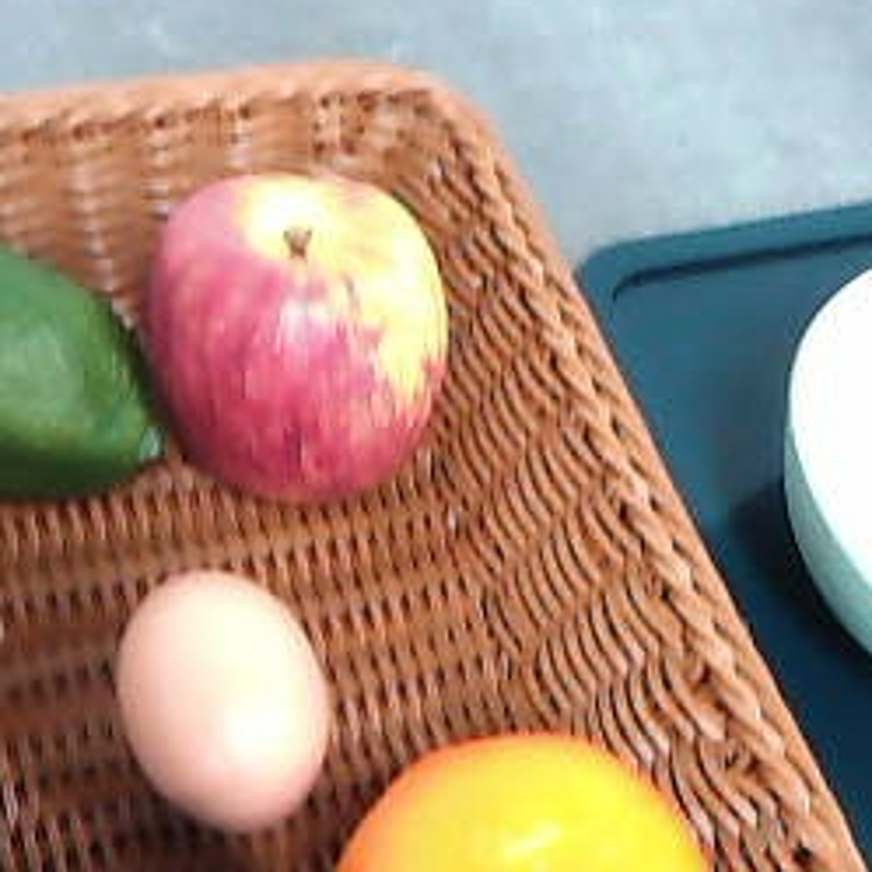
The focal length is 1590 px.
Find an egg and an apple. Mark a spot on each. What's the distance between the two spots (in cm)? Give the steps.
Egg: pixel (218, 681), depth ≈ 33.1 cm
Apple: pixel (295, 313), depth ≈ 34.7 cm
Offset in the image plane ≈ 8.1 cm
Depth offset = 34.7 − 33.1 = 1.6 cm
Distance = √(offset in the image plane² + depth offset²) = √(8.1² + 1.6²) = 8.3 cm
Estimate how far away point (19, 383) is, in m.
0.353
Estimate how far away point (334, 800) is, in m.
0.369
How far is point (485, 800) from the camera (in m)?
0.306
